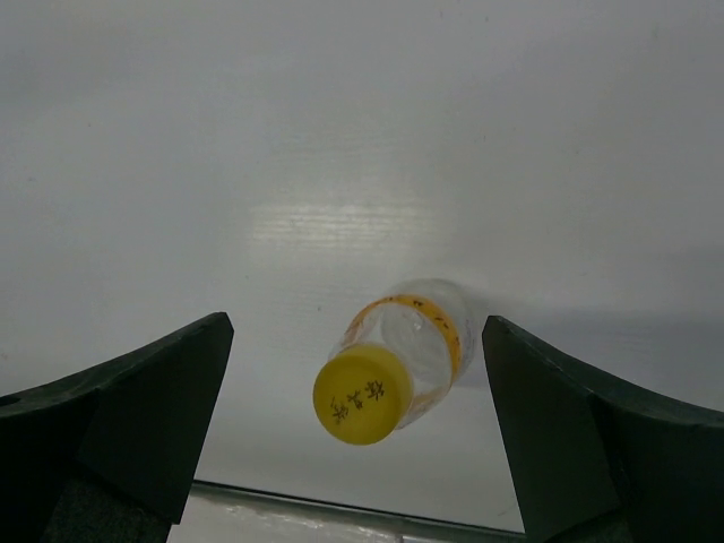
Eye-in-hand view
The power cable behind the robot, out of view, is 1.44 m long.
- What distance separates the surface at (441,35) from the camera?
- Approximately 27.6cm
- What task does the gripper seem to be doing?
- It seems to be lining up its open fingers around a bottle to grasp it.
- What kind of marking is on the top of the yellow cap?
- The cap has a row of dark printed characters on it.
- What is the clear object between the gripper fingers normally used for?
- It is a bottle, normally used for holding a drink or other liquid.
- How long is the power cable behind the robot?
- The power cable is 1.44 m long.
